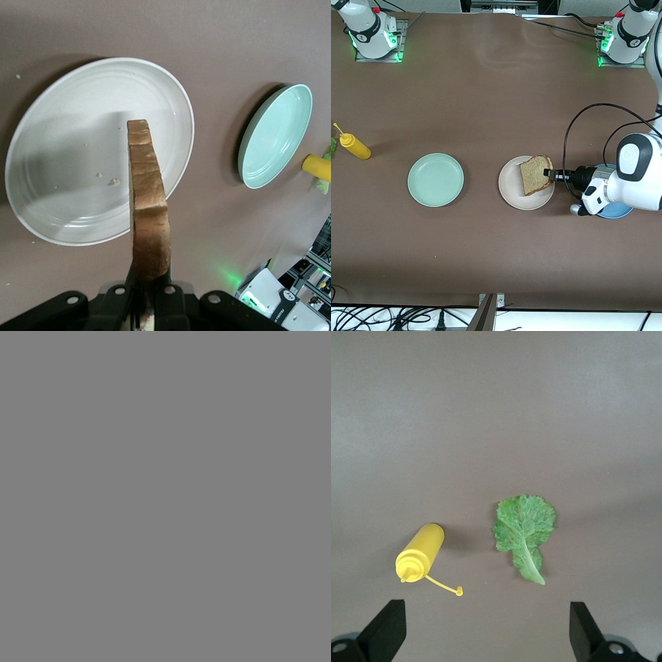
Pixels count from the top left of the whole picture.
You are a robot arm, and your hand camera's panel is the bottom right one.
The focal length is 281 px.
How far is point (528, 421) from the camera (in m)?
0.488
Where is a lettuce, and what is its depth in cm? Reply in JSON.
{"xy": [523, 529], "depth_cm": 51.4}
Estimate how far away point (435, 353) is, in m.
0.453
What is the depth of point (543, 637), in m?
0.595
